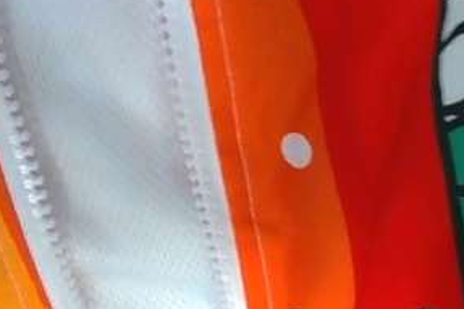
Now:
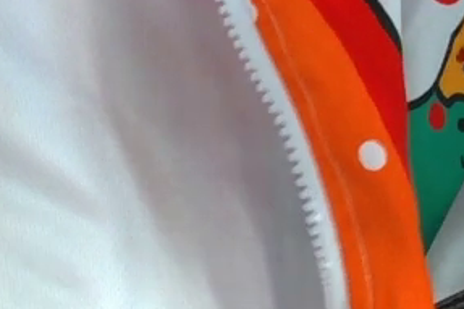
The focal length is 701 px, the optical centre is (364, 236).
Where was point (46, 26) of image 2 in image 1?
[126, 76]
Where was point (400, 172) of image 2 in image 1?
moved
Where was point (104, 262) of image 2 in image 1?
out of view
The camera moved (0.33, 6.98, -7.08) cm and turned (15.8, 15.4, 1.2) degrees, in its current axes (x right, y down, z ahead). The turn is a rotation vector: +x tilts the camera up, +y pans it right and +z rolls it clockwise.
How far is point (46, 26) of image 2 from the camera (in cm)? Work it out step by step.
In image 1: (126, 76)
Lens distortion: small
Corrected for the turn = (126, 76) rotated by (-15.8, -15.4, -1.2) degrees = (-104, 272)
Shift in y = 272 - 26 = 246 px
Pixels from centre = 272 - 236 = 36 px
Depth = (focal length × move down - pixels from centre × move ahead) / shift = (701 × 6.98 - 36 × (-7.08)) / 246 = (4892.98 - (-254.88)) / 246 = 5147.86 / 246 = 20.9 cm
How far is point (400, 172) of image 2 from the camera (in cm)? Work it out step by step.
In image 1: it moved, so can't triangulate
Estimated depth ≈ 20.4 cm
